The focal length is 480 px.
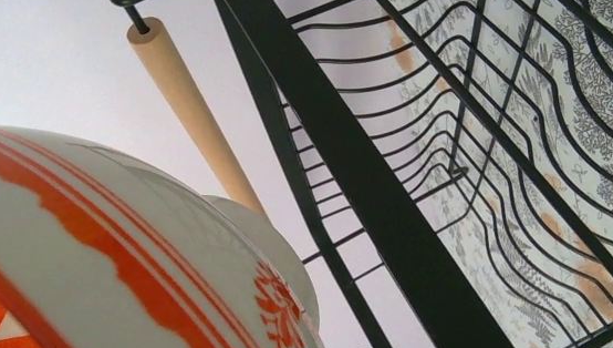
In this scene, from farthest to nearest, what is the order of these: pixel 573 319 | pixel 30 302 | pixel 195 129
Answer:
1. pixel 573 319
2. pixel 195 129
3. pixel 30 302

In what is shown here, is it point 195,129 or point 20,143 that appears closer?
point 20,143

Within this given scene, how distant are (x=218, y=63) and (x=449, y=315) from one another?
386mm

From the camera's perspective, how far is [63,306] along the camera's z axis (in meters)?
0.04

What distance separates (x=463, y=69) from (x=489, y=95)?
0.104ft

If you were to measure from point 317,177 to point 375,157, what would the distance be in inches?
10.68

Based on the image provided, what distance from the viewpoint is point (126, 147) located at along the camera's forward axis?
455mm

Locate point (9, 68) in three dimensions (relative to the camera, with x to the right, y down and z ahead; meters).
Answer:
(-0.247, -0.087, 0.399)

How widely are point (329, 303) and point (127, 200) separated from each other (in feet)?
1.89

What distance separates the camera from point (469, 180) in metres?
0.46

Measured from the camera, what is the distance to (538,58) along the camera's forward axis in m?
0.28

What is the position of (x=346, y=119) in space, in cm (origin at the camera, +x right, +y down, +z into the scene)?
(1.2, -1.6, 14.0)

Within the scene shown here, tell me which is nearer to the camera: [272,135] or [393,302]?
[272,135]

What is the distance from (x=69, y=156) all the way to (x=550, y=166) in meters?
0.32

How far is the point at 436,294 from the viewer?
11.1 centimetres

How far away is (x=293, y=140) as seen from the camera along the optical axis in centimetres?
32.8

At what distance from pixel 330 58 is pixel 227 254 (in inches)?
17.15

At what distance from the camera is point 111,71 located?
42.4 cm

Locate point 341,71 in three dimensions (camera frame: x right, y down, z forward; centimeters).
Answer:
(3.5, -10.2, 48.9)

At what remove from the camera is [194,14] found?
1.404 ft

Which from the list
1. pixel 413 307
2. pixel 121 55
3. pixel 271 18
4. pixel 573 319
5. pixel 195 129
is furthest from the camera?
pixel 121 55

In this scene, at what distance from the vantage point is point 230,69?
45.6cm

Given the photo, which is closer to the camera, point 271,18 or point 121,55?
point 271,18
